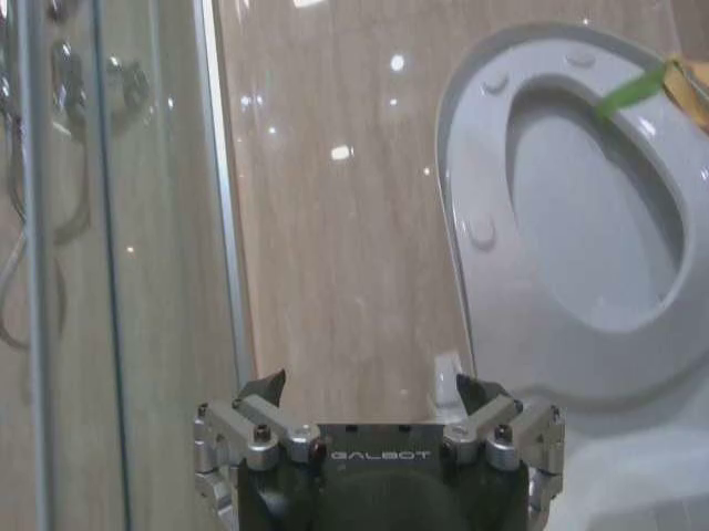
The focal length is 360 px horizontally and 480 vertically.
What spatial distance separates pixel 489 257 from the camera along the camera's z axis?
1.460 ft

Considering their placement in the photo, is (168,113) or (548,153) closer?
(548,153)

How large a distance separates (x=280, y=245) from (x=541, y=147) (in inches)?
20.82

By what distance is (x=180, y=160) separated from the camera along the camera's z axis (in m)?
0.825

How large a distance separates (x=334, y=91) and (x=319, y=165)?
0.446ft

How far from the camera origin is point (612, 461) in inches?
16.95

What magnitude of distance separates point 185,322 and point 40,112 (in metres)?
0.434

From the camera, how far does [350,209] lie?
0.805 metres

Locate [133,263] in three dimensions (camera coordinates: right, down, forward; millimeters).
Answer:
(-496, -15, 806)

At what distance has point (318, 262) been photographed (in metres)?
0.797

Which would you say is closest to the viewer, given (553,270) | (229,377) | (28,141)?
(28,141)

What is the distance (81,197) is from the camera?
0.830m

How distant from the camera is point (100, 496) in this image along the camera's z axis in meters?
0.753

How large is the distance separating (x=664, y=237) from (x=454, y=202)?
280mm

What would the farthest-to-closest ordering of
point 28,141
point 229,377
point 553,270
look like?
1. point 229,377
2. point 553,270
3. point 28,141

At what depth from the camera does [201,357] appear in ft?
2.465

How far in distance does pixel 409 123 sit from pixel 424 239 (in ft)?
0.661

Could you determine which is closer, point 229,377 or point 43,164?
point 43,164

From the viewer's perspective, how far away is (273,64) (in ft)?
2.802

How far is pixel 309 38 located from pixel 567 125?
0.584 meters

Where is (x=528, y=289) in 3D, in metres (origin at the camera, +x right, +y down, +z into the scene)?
(0.207, 0.015, 0.434)

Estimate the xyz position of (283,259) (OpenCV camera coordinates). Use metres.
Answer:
(-0.163, -0.022, 0.804)

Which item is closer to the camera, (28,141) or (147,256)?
(28,141)
